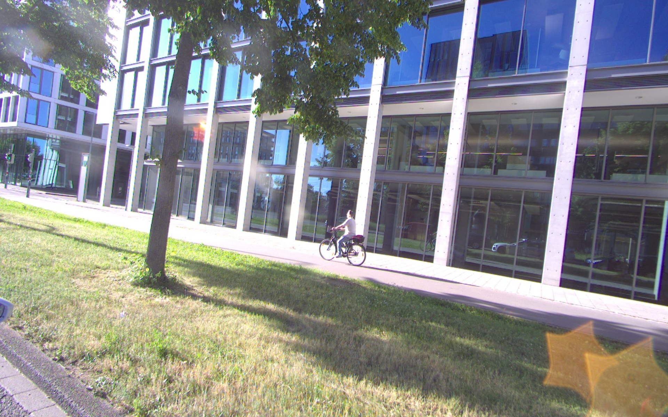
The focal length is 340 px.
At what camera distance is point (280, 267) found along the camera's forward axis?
9449mm

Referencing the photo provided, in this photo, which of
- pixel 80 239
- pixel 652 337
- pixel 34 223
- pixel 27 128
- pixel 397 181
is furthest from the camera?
pixel 27 128

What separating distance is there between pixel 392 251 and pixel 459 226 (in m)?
3.78

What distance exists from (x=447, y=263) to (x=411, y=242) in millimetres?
14663

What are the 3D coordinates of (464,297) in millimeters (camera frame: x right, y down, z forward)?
(3037, 1822, 8101)

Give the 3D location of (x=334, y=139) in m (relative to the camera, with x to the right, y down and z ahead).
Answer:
(-0.02, -1.34, 6.09)

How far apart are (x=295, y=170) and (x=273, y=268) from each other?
1173 cm

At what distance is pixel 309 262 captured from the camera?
11.0 meters

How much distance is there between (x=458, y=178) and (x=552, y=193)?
3.67 m

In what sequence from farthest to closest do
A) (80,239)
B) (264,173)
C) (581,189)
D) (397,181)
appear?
(264,173), (397,181), (581,189), (80,239)

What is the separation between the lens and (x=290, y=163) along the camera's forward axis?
2233 cm

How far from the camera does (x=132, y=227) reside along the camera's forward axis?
615 inches

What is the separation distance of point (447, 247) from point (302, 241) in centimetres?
702

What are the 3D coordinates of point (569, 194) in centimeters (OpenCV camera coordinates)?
(786, -75, 1155)

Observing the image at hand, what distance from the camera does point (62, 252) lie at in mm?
6935

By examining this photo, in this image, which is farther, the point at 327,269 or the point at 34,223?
the point at 34,223

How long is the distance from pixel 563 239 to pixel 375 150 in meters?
7.98

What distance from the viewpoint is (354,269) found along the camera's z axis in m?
10.4

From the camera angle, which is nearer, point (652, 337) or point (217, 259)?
point (652, 337)

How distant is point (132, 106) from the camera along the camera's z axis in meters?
26.7

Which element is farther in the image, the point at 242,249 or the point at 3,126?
the point at 3,126

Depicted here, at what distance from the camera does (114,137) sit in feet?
90.4

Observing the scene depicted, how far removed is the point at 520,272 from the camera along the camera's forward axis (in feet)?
50.8
